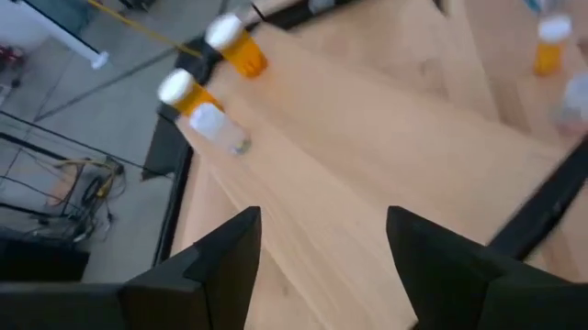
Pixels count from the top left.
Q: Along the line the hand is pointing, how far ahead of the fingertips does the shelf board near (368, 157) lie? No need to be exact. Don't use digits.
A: fifteen centimetres
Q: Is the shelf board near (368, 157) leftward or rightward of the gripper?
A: right
